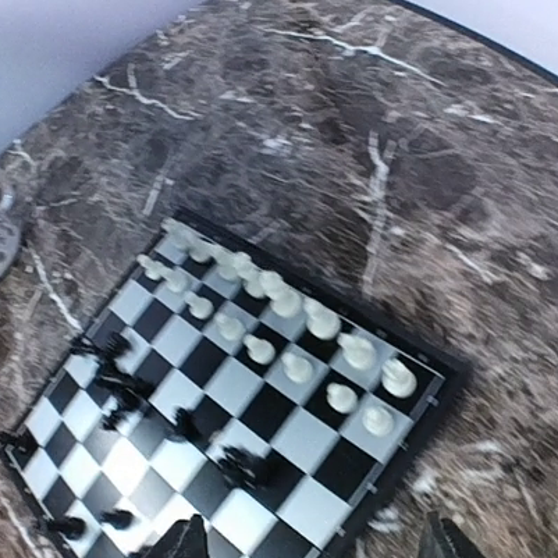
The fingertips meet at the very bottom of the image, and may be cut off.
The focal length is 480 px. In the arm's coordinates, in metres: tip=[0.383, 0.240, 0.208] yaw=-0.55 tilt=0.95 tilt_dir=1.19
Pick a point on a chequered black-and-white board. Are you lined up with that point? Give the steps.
Chequered black-and-white board: at (276, 537)
Where the gripper would land if lowered straight down: (392, 535)
Error right in the image ≈ -0.069 m
Error up in the image ≈ 0.000 m
Image right, in the arm's axes = (cos(yaw), sin(yaw)) = (cos(-0.55), sin(-0.55)) = (0.853, -0.523)
Image up, in the arm's axes = (-sin(yaw), cos(yaw)) = (0.523, 0.853)
Move = error right × image right + error up × image up = -0.069 × (0.853, -0.523) + 0.000 × (0.523, 0.853) = (-0.059, 0.036) m
New position = tip + move = (0.383, 0.240) + (-0.059, 0.036) = (0.324, 0.276) m
Distance to move = √((-0.059)² + 0.036²) = 0.069 m
Lined up (within 0.02 m)? 0.069 ≥ 0.02, so no
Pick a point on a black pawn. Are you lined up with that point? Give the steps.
Black pawn: at (118, 519)
Where the gripper would land if lowered straight down: (392, 535)
Error right in the image ≈ -0.184 m
Error up in the image ≈ 0.005 m
Image right, in the arm's axes = (cos(yaw), sin(yaw)) = (cos(-0.55), sin(-0.55)) = (0.853, -0.523)
Image up, in the arm's axes = (-sin(yaw), cos(yaw)) = (0.523, 0.853)
Move = error right × image right + error up × image up = -0.184 × (0.853, -0.523) + 0.005 × (0.523, 0.853) = (-0.154, 0.100) m
New position = tip + move = (0.383, 0.240) + (-0.154, 0.100) = (0.229, 0.340) m
Distance to move = √((-0.154)² + 0.100²) = 0.184 m
Lined up (within 0.02 m)? 0.184 ≥ 0.02, so no
